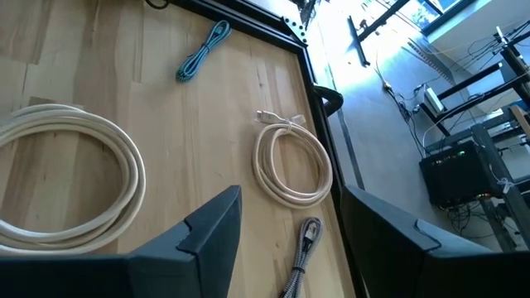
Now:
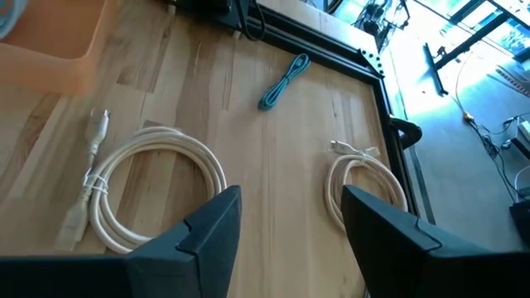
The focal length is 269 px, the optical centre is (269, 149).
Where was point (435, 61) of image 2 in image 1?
[358, 34]
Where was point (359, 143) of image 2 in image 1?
[286, 112]
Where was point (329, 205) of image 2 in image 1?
[257, 175]
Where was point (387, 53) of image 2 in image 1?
[315, 24]
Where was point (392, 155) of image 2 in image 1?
[317, 122]
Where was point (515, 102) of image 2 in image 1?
[422, 71]
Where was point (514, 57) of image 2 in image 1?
[421, 31]
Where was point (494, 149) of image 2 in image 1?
[407, 113]
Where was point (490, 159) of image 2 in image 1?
[405, 122]
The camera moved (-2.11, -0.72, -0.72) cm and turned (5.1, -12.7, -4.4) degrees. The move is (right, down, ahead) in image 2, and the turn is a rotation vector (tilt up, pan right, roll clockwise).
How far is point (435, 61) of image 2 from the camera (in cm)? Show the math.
Match in image 1: (358, 34)
Lens distortion: small
Without the rotation = (358, 34) rotated by (-5.1, 12.7, 4.4) degrees = (435, 61)
Parallax in x = 435 − 435 = 0 px, too small to triangulate
Estimated depth ≈ 291.4 cm
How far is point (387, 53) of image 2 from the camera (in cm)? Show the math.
Match in image 1: (315, 24)
Lens distortion: small
Without the rotation = (315, 24) rotated by (-5.1, 12.7, 4.4) degrees = (386, 51)
Parallax in y = 51 − 53 = -2 px, too small to triangulate
Estimated depth ≈ 259.0 cm
